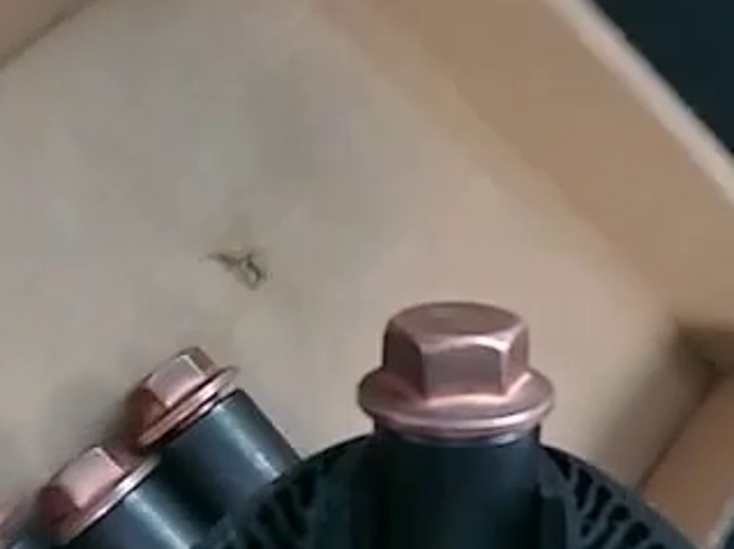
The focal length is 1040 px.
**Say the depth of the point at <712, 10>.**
27.3 cm

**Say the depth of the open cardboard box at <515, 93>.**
23.1 cm

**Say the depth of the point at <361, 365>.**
21.7 cm

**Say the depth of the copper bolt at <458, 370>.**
11.9 cm

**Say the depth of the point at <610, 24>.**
26.1 cm

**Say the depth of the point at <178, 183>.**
21.8 cm

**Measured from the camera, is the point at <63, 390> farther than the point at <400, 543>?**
Yes

